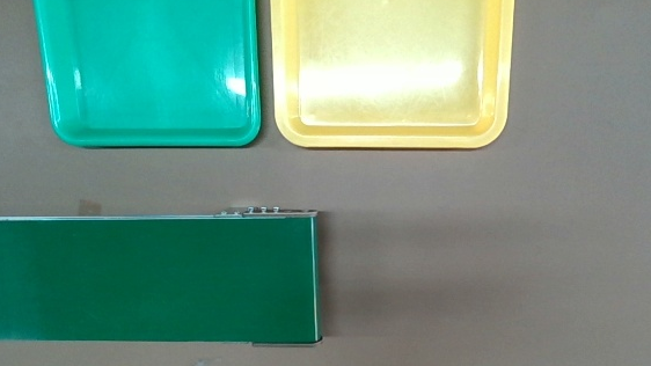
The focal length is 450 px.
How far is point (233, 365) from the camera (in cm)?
61.7
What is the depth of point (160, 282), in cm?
51.9
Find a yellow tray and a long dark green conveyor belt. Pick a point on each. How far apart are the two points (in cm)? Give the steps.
Yellow tray: pixel (395, 51), depth ~ 52.0 cm
Long dark green conveyor belt: pixel (156, 278), depth ~ 51.9 cm
Gap across the image ~ 38.3 cm
Depth gap = 52.0 - 51.9 = 0.1 cm
Straight-line distance = sqrt(gap across the image**2 + depth gap**2) = sqrt(38.3**2 + 0.1**2) = 38.3 cm
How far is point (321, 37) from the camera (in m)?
0.520
